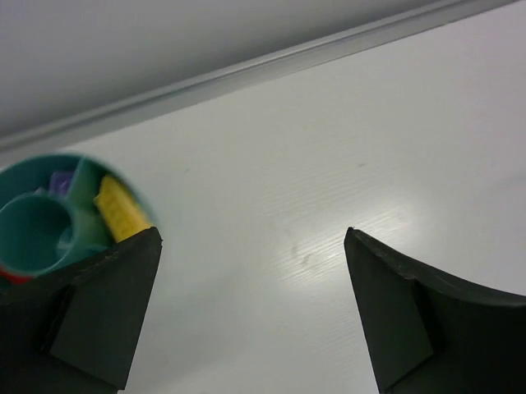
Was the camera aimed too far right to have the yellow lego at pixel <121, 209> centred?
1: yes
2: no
1
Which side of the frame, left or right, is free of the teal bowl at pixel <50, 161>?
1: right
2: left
1
